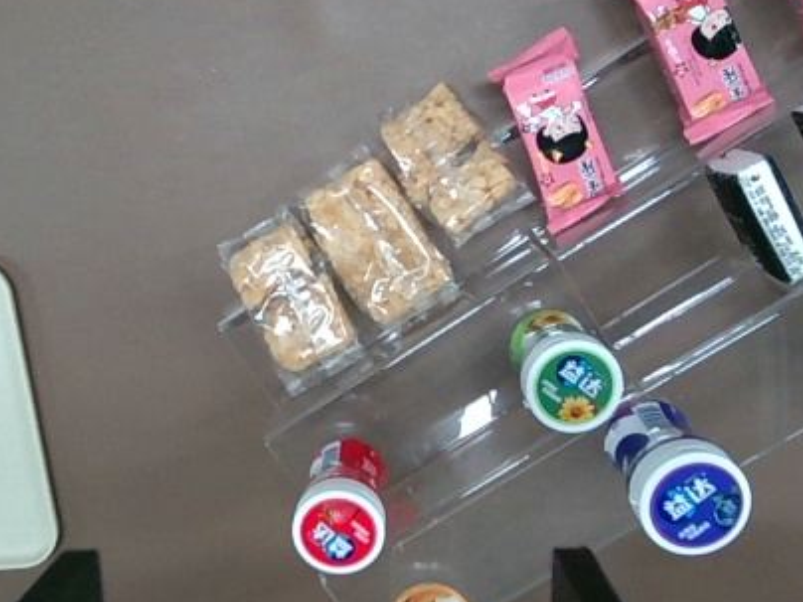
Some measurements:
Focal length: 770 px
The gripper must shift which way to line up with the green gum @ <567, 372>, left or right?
right
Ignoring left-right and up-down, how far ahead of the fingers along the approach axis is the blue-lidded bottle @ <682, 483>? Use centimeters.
20.6 centimeters
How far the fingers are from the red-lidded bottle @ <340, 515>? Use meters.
0.302 meters
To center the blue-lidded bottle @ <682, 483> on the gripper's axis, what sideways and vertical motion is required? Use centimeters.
15.3 centimeters right and 6.5 centimeters down
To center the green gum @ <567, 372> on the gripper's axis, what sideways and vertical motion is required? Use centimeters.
11.2 centimeters right and 2.6 centimeters down
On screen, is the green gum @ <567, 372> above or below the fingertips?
above
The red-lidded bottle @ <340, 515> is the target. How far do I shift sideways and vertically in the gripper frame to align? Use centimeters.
1.6 centimeters left and 11.3 centimeters down
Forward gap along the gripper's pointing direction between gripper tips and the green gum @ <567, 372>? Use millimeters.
274 millimeters
